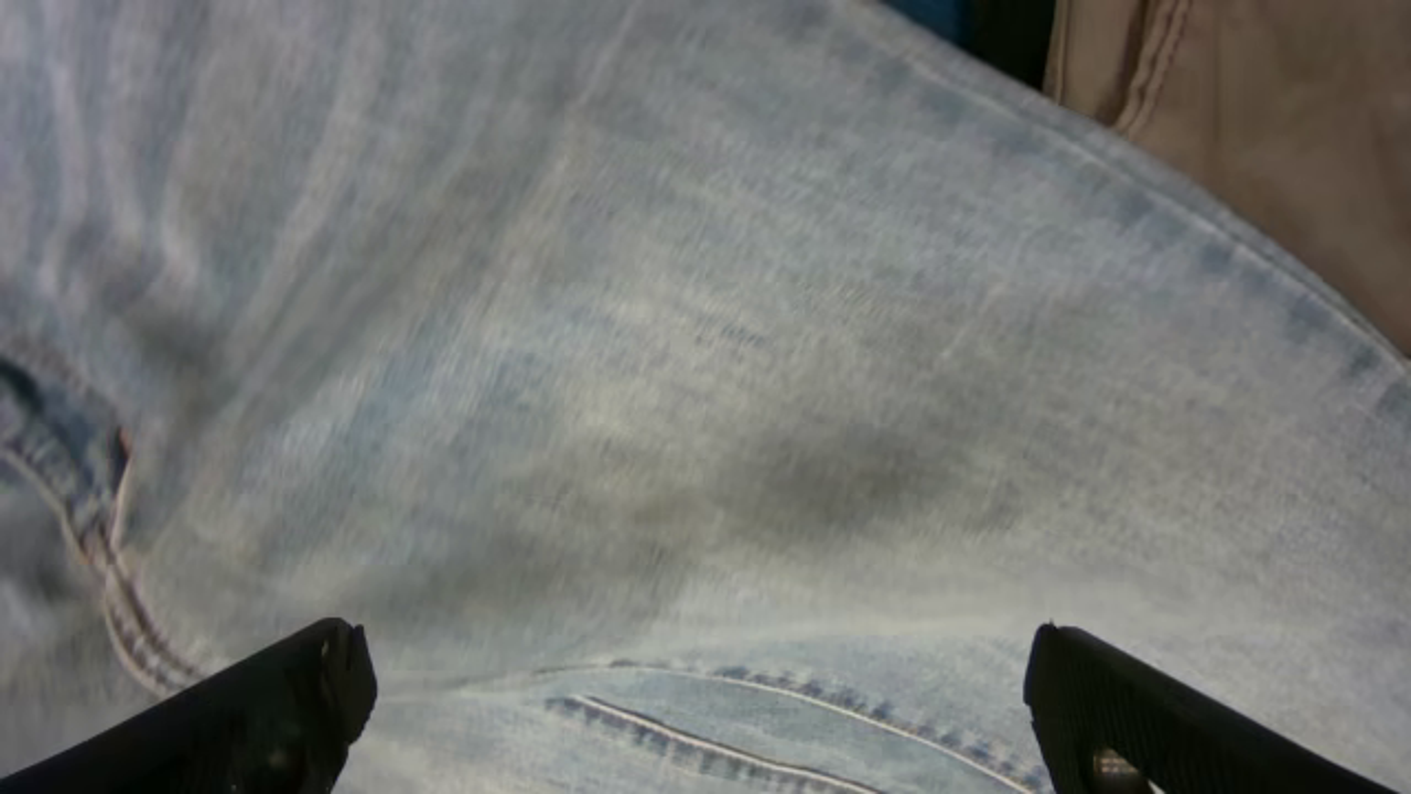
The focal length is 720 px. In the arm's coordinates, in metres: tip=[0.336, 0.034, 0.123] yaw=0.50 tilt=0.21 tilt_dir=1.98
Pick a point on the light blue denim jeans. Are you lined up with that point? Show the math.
Light blue denim jeans: pixel (664, 353)
Spot straight below the gripper: (693, 428)
Offset right in the picture ≈ -0.009 m
Offset up in the picture ≈ 0.022 m
Picture right, in the arm's axes = (cos(yaw), sin(yaw)) = (cos(0.50), sin(0.50)) = (0.878, 0.479)
Picture up, in the arm's axes = (-sin(yaw), cos(yaw)) = (-0.479, 0.878)
Move = offset right × picture right + offset up × picture up = -0.009 × (0.878, 0.479) + 0.022 × (-0.479, 0.878) = (-0.018, 0.015) m
New position = tip + move = (0.336, 0.034) + (-0.018, 0.015) = (0.318, 0.049) m
Distance to move = √((-0.018)² + 0.015²) = 0.023 m
Lined up (within 0.02 m)? 0.023 ≥ 0.02, so no
